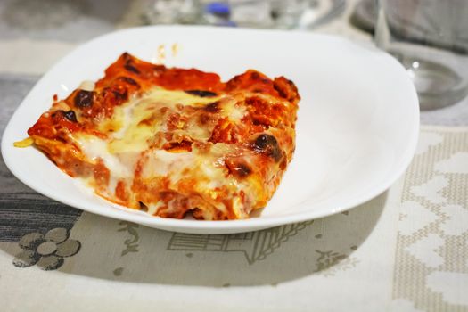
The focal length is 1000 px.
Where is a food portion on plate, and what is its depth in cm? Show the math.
Pixel: (173, 138)
Edges: (28, 130), (293, 143)
Size in pixels = √((293 − 28)² + (143 − 130)²) = 265 px
Actual size ≈ 14.0 cm
Depth = focal length × actual size ÷ size in pixels = 1000 × 14.0 ÷ 265 = 52.8 cm
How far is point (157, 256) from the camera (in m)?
0.509
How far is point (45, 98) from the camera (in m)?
0.577
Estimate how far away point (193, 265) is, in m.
0.502
